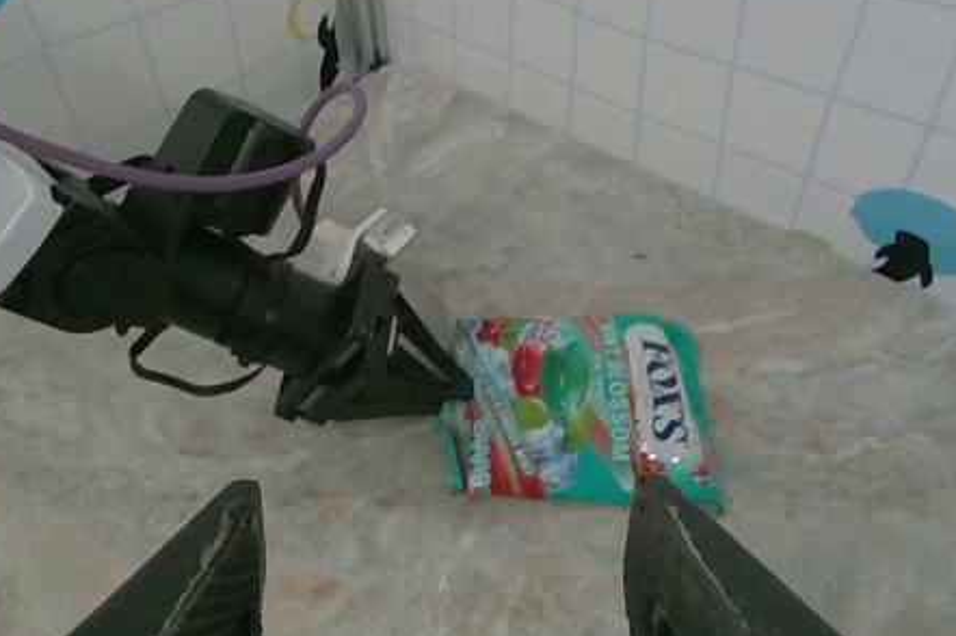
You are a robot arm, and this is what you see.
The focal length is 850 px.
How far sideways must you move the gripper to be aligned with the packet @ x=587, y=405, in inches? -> right by 3.3 in
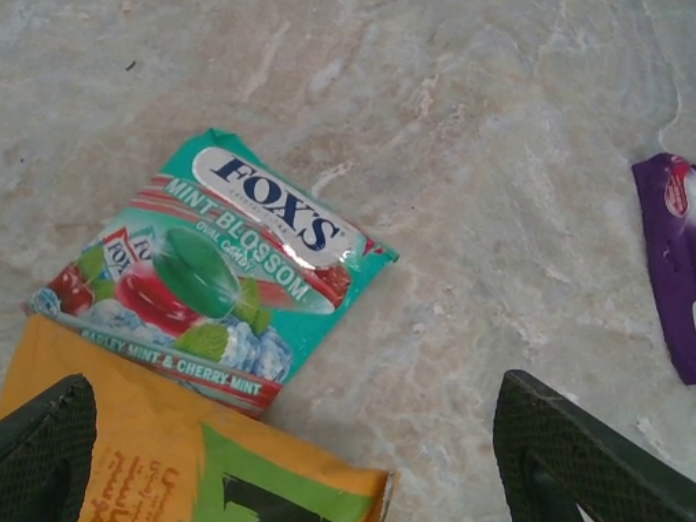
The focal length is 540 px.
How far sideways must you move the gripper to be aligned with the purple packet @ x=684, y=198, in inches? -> right by 8.9 in
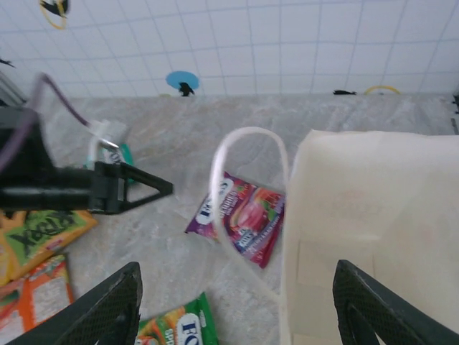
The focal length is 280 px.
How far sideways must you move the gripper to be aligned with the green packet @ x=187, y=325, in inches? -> left by 2.7 in
